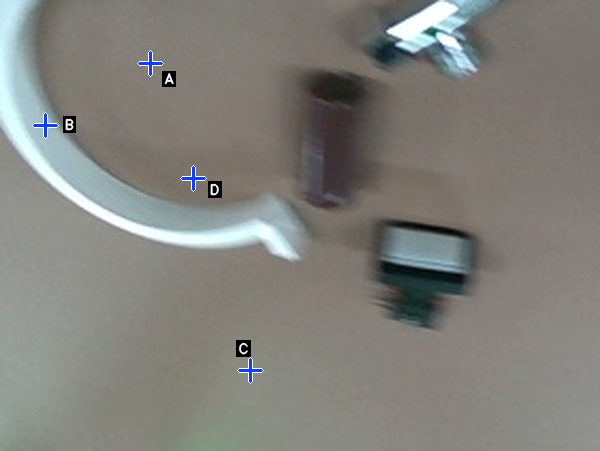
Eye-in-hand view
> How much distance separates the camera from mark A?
about 40.6 centimeters
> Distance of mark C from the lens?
about 52.7 centimeters
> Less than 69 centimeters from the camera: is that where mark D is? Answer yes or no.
yes
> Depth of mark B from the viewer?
about 43.2 centimeters
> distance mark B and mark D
about 7.5 centimeters
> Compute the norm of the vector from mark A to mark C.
about 21.0 centimeters
